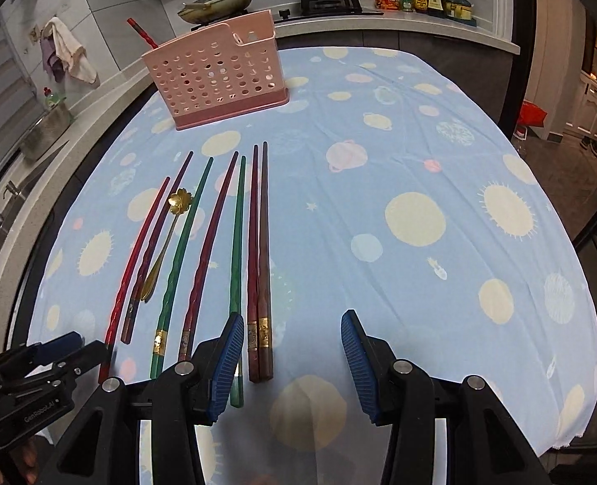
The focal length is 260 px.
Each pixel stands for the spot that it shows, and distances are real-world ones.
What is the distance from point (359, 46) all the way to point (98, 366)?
37.27 inches

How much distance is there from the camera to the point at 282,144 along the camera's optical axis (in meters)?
0.270

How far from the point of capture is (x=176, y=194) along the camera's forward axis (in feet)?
0.786

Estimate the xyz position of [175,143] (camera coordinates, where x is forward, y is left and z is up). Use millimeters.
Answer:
(326, 179, 147)

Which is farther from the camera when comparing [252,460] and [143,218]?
[143,218]

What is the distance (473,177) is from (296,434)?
265 mm

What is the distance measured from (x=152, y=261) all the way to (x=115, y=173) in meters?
0.226

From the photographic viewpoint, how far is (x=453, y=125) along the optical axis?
259mm

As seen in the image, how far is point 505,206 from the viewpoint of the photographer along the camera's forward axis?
18.4 centimetres

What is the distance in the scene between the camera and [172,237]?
22.2 centimetres

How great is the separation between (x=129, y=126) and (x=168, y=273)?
1.493 feet

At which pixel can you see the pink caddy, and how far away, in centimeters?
[216, 75], 28.3 centimeters

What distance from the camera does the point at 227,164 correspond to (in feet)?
0.880

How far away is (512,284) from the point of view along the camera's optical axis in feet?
0.475

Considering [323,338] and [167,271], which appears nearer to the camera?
[323,338]

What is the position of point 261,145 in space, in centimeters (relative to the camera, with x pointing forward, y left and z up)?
(27.7, 4.1, 11.1)

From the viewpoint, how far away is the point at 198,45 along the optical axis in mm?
240

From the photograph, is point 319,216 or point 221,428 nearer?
point 221,428
